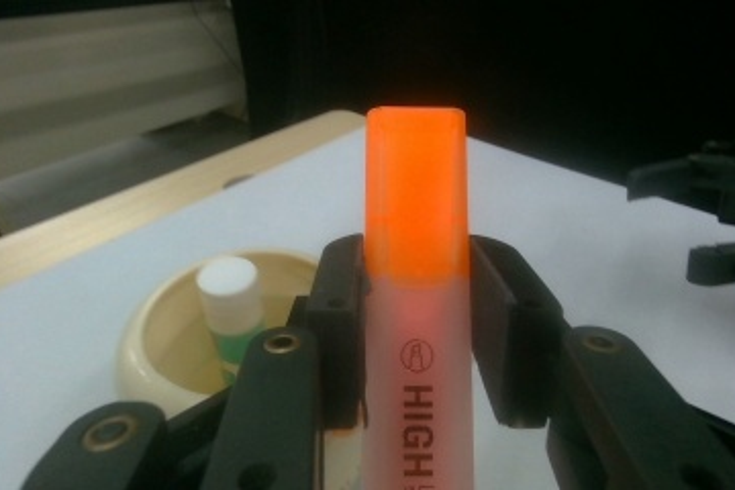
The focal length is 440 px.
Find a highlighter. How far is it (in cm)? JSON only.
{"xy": [417, 456], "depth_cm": 8.2}
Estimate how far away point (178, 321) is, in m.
0.195
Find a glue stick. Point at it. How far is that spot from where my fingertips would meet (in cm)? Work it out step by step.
Where the fingertips would meet: pixel (412, 274), depth: about 11.4 cm
Glue stick: pixel (227, 276), depth: about 19.3 cm
Forward = object depth - fingertip depth = 19.3 - 11.4 = 7.9 cm
Right of the fingertips: about -7.4 cm
Down from the fingertips: about 0.6 cm
Total distance = sqrt(forward^2 + right^2 + down^2) = sqrt(7.9^2 + (-7.4)^2 + 0.6^2) = 10.8 cm
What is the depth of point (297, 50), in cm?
140.0
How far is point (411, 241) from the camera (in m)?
0.083
